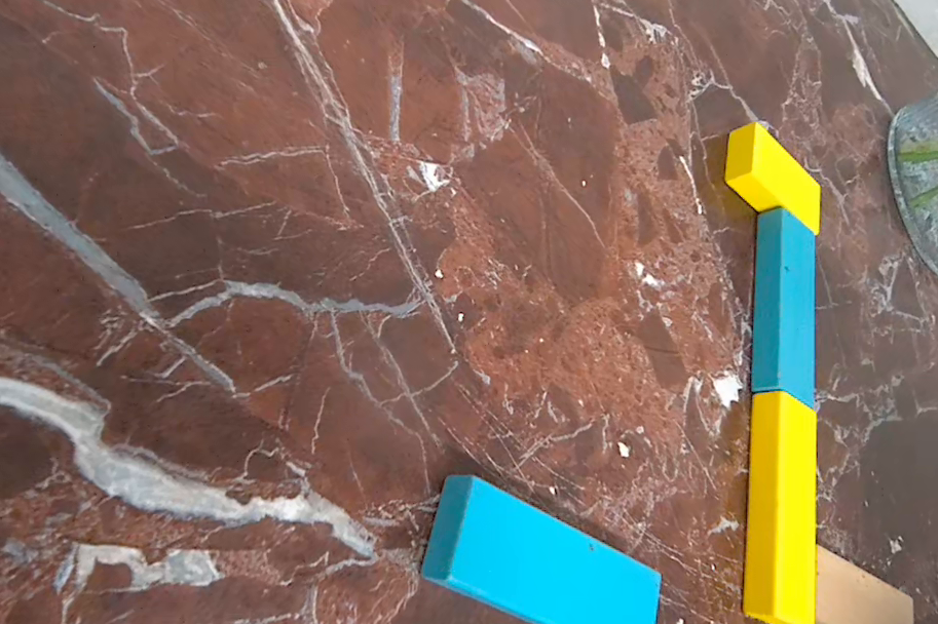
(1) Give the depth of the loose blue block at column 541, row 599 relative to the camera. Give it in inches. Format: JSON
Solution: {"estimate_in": 8.2}
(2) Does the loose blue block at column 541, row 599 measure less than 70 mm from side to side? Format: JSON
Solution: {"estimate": true}
